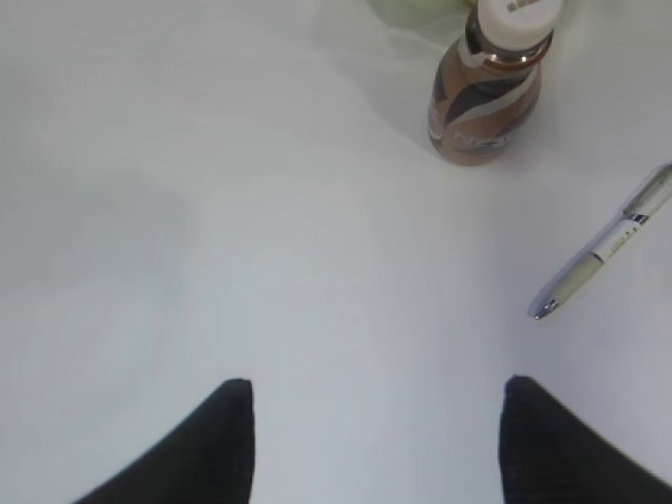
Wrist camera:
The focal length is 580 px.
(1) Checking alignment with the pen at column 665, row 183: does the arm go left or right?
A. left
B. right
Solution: B.
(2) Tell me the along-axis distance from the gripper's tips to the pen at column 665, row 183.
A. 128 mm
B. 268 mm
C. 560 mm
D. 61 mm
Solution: B.
